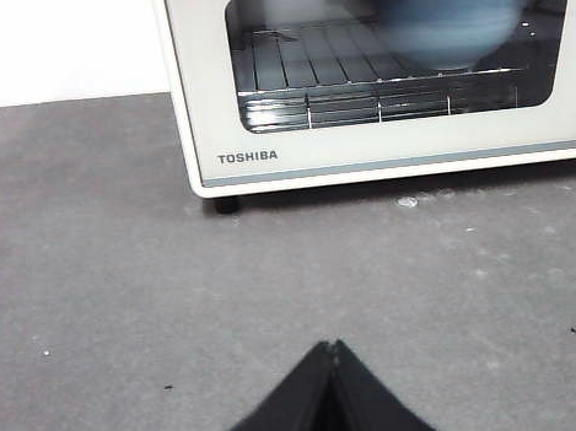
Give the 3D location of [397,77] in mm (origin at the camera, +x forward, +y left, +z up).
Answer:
(376, -73, 92)

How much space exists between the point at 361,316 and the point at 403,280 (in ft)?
0.139

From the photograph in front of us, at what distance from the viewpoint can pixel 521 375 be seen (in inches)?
10.36

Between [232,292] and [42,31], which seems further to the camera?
[42,31]

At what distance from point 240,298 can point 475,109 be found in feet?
0.691

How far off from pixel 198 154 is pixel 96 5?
37.5cm

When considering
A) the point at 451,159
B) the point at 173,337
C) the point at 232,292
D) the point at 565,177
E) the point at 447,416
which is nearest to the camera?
the point at 447,416

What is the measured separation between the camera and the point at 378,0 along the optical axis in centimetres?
34.9

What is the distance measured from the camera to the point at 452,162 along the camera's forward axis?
407 mm

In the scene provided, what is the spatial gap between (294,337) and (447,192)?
0.195 meters

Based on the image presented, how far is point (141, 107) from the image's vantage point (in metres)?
0.665

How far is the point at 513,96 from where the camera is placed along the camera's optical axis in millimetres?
386

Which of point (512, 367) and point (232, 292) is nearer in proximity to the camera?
point (512, 367)

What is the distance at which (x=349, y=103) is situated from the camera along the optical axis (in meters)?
0.382

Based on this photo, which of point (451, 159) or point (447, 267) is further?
point (451, 159)

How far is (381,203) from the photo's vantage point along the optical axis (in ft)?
1.394

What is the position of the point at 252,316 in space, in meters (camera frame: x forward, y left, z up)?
(0.322, 0.021, -0.058)

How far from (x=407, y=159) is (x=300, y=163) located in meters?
0.078

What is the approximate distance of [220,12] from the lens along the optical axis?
0.347 m

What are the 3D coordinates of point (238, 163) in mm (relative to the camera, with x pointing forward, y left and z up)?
(397, 34, 36)

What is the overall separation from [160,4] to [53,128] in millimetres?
339

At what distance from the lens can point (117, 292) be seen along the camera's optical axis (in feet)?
1.168

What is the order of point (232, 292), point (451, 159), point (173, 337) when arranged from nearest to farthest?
1. point (173, 337)
2. point (232, 292)
3. point (451, 159)
